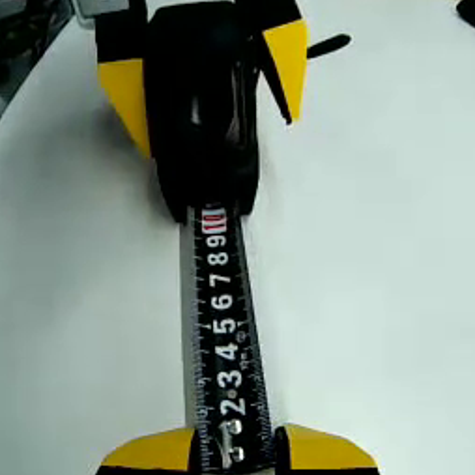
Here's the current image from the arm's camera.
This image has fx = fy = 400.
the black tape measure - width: 23 mm
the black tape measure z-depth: 115 mm
